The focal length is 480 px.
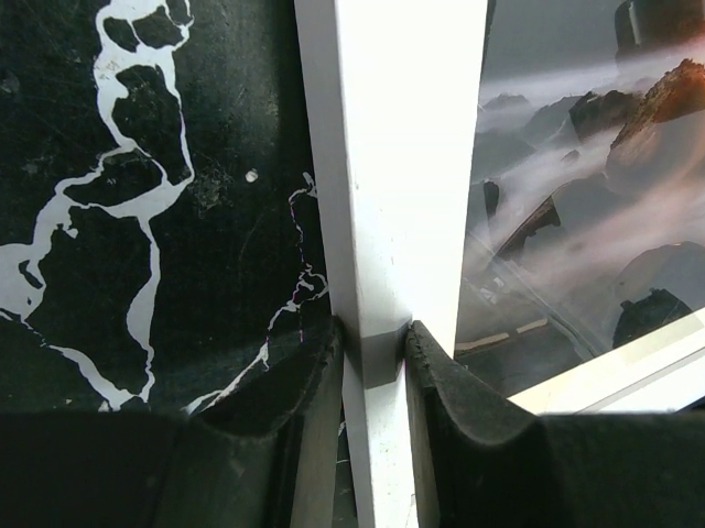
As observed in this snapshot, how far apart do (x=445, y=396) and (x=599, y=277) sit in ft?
0.49

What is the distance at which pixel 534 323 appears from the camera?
19.7cm

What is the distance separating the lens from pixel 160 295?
127 millimetres

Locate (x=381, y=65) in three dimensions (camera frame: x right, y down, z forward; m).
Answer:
(0.006, -0.042, 0.102)

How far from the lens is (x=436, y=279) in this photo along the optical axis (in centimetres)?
14.2

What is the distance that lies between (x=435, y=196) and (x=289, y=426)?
7.8 centimetres

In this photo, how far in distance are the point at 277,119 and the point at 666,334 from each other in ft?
0.86

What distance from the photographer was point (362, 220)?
0.12m

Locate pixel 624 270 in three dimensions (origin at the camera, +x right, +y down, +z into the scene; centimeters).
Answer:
(12.2, 0.3, 20.5)

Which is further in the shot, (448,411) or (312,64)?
(312,64)

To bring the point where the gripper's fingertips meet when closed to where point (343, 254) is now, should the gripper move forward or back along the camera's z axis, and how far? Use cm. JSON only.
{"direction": "back", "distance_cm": 2.2}

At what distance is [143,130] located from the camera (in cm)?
10.4

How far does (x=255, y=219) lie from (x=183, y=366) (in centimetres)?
5.2

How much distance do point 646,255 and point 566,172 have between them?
84 mm

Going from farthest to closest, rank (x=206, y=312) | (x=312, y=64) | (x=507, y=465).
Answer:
1. (x=206, y=312)
2. (x=312, y=64)
3. (x=507, y=465)

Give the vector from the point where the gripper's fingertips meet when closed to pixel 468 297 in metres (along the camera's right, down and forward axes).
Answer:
(0.036, -0.007, 0.021)

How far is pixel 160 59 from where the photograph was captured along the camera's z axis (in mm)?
98

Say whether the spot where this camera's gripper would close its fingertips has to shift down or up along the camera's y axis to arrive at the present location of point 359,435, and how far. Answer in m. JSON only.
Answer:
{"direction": "down", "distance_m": 0.041}

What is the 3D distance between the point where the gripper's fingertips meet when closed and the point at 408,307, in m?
0.01

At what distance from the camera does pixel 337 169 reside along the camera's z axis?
4.45 inches

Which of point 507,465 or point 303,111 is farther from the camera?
point 303,111

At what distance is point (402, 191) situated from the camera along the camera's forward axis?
4.73 inches

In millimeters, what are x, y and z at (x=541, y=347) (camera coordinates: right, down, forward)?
(85, 38, 209)

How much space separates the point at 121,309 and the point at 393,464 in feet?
0.36

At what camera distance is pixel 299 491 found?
2.85 inches

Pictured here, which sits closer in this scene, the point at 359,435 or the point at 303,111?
the point at 303,111

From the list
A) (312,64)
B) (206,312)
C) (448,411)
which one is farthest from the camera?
(206,312)
